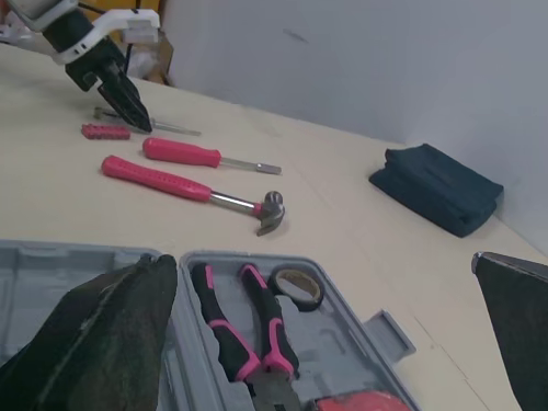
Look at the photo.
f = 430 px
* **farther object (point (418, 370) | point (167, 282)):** point (418, 370)
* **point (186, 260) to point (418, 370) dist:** 19.0 cm
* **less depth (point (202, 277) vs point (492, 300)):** point (492, 300)
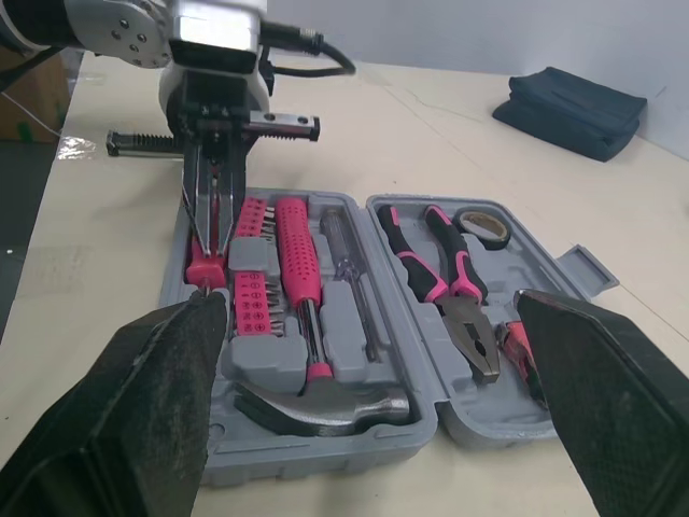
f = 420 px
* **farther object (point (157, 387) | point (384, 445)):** point (384, 445)
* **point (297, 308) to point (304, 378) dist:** 4.7 cm
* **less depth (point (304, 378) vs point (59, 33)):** point (304, 378)
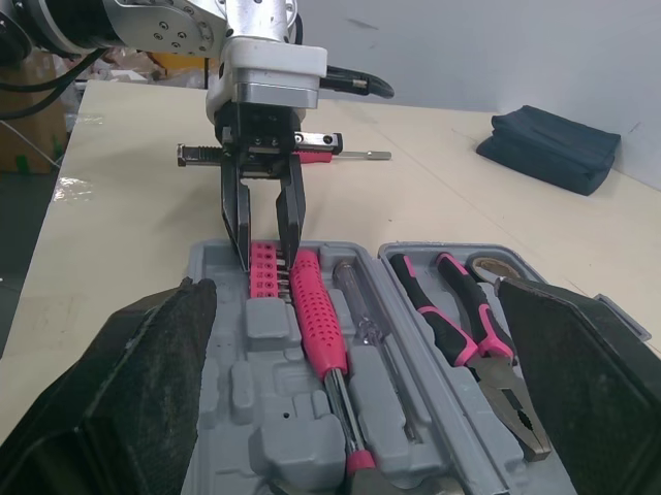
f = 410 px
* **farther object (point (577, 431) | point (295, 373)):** point (295, 373)
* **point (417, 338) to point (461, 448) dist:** 6.4 cm
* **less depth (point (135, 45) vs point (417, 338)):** point (417, 338)
